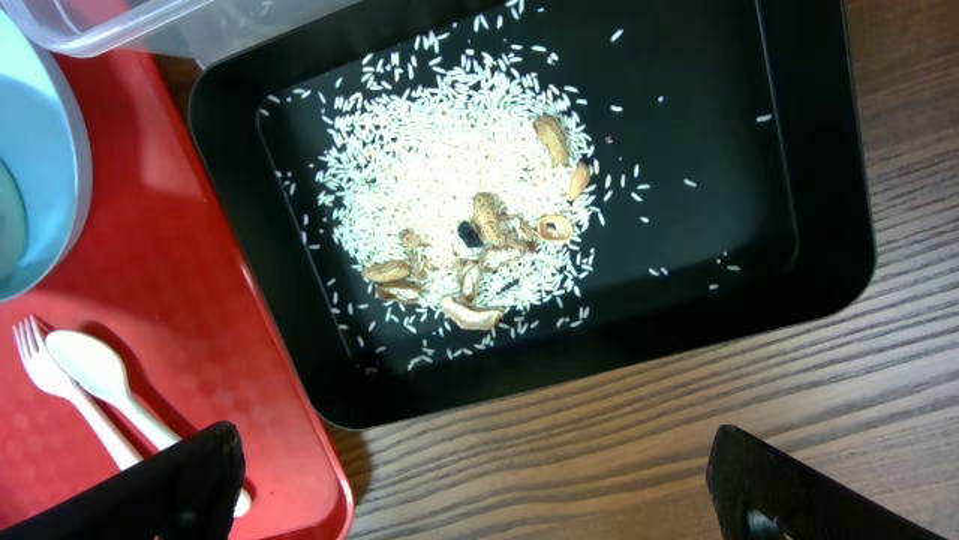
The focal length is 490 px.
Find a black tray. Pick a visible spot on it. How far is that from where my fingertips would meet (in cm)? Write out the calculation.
Where the fingertips would meet: at (473, 448), depth ≈ 9.5 cm
Black tray: at (770, 218), depth ≈ 23.9 cm
Forward = object depth − fingertip depth = 23.9 − 9.5 = 14.4 cm
Right of the fingertips ≈ 14.7 cm
Down from the fingertips ≈ -6.0 cm
Total distance = √(forward² + right² + down²) = √(14.4² + 14.7² + (-6.0)²) = 21.4 cm
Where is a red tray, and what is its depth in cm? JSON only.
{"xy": [152, 287], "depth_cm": 28.4}
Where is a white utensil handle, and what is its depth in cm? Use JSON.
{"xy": [122, 450], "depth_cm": 30.9}
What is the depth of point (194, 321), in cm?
28.7
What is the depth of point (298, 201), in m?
0.262
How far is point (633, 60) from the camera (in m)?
0.226
